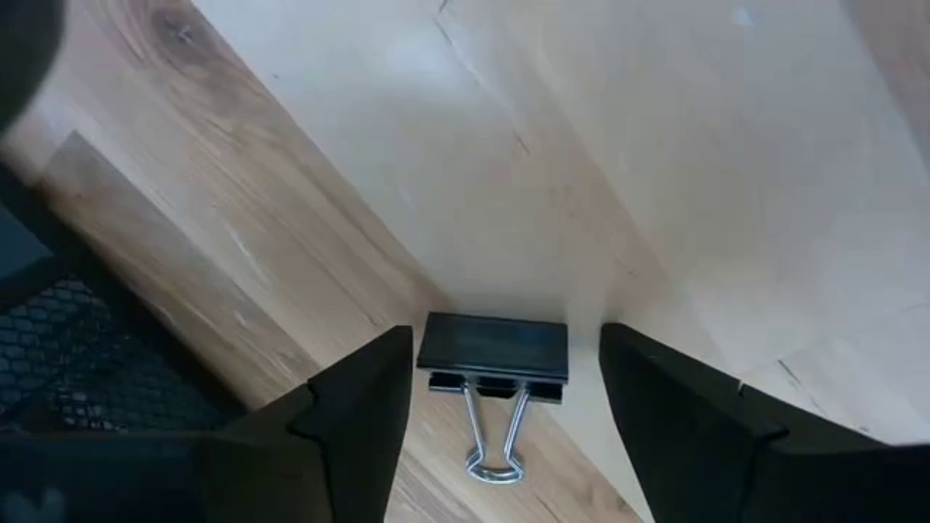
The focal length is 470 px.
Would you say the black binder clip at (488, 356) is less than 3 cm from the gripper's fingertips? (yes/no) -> yes
